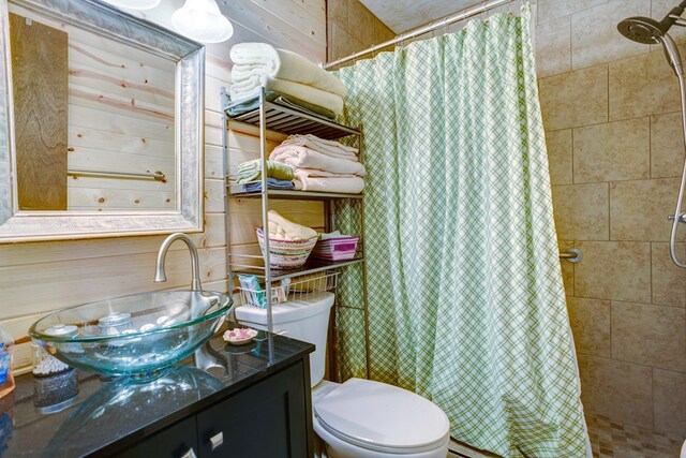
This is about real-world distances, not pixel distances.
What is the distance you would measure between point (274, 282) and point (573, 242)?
160cm

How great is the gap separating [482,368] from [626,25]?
142cm

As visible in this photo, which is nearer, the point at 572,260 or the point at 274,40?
the point at 274,40

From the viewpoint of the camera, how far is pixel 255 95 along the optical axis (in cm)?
122

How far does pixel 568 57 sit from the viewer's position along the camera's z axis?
74.8 inches

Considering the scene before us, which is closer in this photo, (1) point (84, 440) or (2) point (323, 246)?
(1) point (84, 440)

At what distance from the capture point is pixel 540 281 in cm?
127

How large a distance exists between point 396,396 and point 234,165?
3.47 ft

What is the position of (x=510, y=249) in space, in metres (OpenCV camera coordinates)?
(0.62, 0.08, 1.32)

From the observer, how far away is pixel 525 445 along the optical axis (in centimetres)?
139

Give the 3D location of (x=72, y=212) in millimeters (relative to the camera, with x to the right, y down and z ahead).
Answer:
(-707, -42, 923)

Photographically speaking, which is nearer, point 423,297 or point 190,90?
point 190,90

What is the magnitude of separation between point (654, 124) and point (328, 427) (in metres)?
1.99

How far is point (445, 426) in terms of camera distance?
3.64ft

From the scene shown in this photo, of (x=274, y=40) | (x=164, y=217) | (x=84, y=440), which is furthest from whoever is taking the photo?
(x=274, y=40)

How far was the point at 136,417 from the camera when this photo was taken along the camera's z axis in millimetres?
646

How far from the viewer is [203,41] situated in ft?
3.94

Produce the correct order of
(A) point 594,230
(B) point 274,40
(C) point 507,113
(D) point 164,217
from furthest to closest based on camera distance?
(A) point 594,230 → (B) point 274,40 → (C) point 507,113 → (D) point 164,217

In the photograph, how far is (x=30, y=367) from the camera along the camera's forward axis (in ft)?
2.93

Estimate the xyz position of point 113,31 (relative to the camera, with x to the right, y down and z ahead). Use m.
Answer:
(-0.64, -0.55, 0.99)

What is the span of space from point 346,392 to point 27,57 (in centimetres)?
137

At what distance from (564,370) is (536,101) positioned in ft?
3.19

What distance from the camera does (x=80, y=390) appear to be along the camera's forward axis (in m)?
0.76
